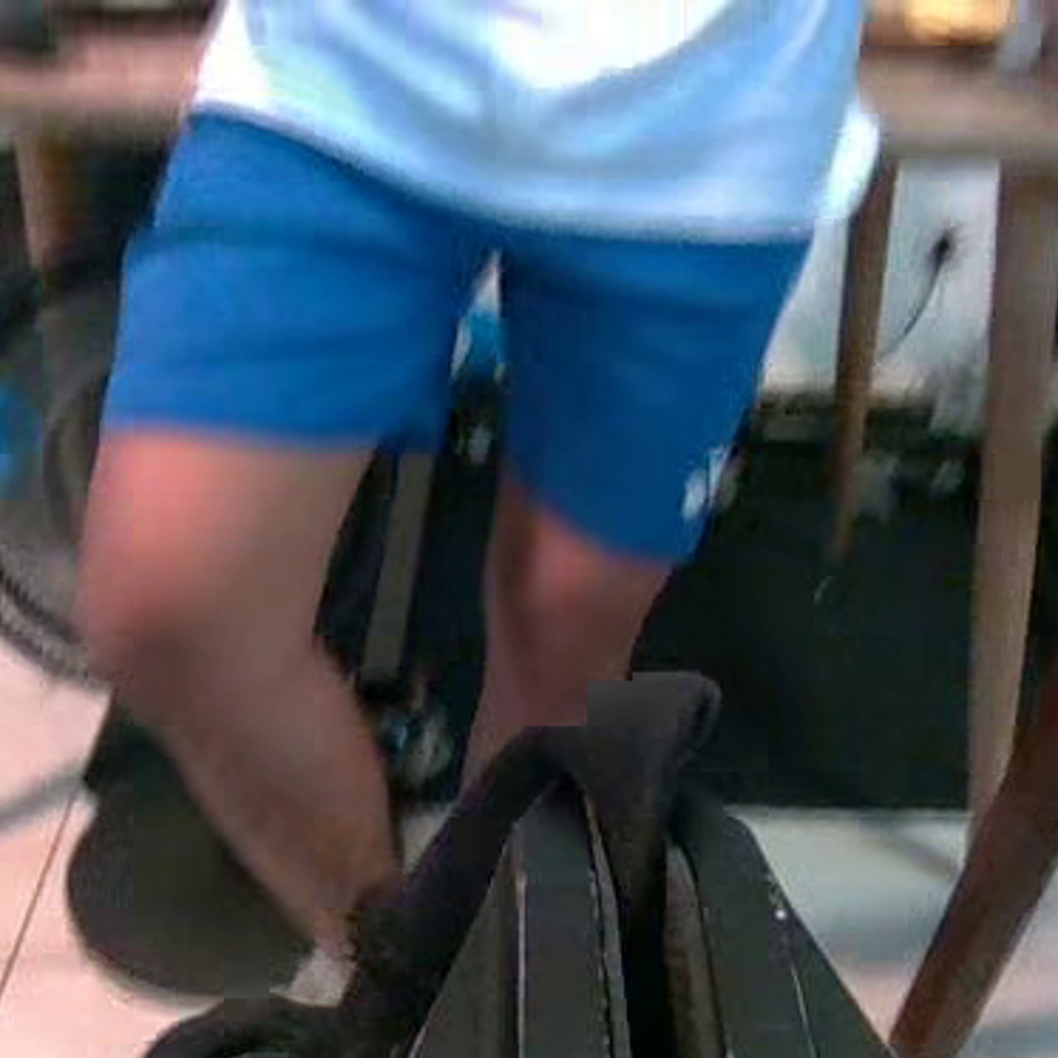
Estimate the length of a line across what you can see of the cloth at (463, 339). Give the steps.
True size: about 33.2 cm
Edge pixels: (128, 262), (747, 405)
Size in pixels = sqrt((747 - 128)^2 + (405 - 262)^2) = 635 px
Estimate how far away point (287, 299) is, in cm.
54.6
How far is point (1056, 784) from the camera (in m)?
0.737
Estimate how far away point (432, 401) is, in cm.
63.5
